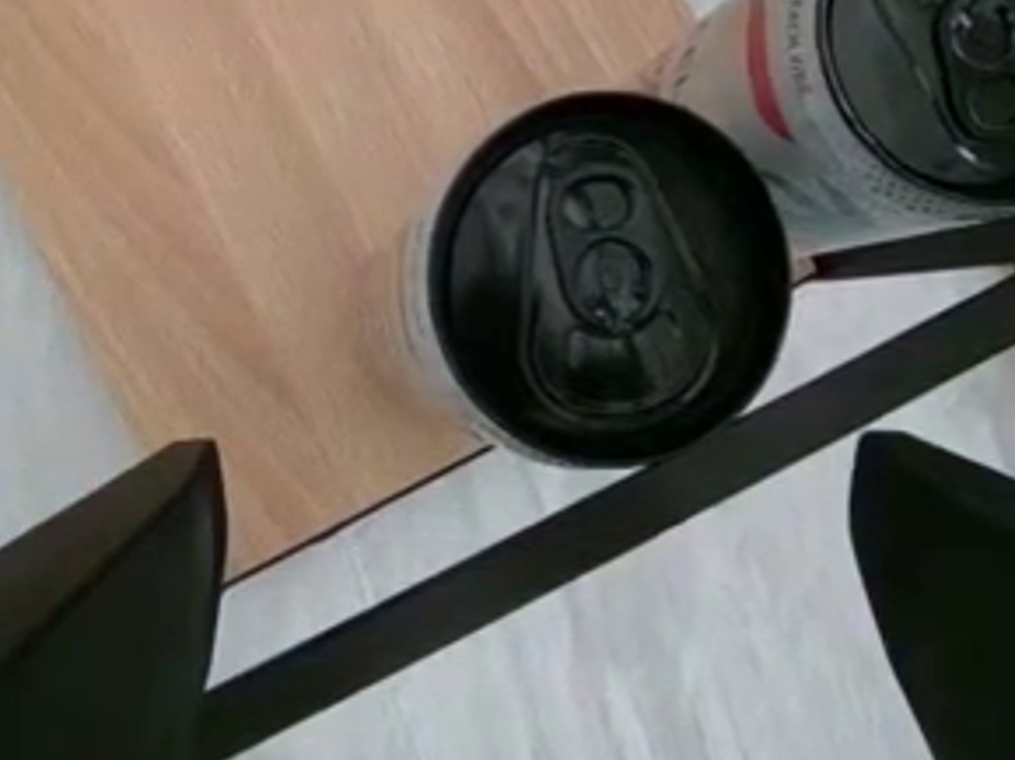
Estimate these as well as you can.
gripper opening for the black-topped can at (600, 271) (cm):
5
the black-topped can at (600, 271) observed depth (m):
0.16
